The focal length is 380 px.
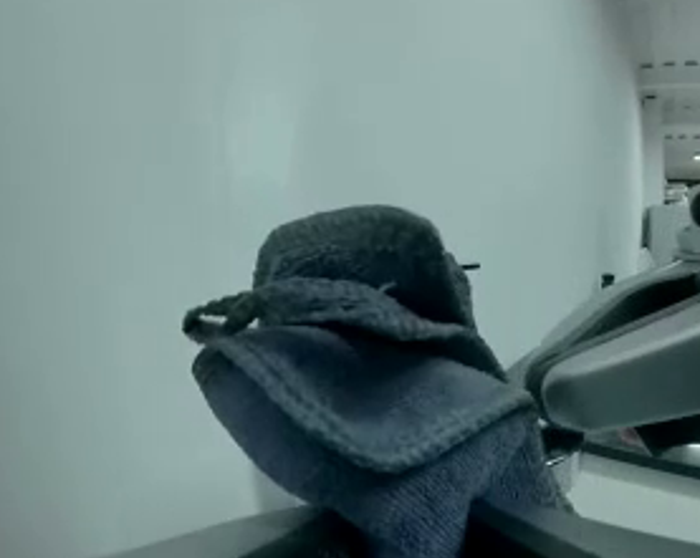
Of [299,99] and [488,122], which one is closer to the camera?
[299,99]

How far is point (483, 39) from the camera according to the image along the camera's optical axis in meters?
0.445

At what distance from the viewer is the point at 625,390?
9.3cm

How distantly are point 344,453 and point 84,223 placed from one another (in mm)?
164

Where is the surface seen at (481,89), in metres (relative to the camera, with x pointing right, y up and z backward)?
(0.159, 0.243, -0.442)

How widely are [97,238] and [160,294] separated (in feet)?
0.135

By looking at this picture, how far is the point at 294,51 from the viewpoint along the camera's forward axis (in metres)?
0.245

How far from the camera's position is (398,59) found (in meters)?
0.325

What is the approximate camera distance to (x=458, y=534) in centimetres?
7.0

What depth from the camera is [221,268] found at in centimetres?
21.6

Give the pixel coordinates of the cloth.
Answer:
(362,377)

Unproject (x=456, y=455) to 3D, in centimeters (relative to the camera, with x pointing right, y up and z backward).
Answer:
(2.2, -3.8, -7.3)

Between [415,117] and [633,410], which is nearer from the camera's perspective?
[633,410]

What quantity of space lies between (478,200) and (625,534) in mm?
427

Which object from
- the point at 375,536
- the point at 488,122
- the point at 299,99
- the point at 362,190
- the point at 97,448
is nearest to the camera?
the point at 375,536

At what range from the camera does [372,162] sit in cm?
30.8

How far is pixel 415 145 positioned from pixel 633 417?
307 millimetres

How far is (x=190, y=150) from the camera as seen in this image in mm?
200
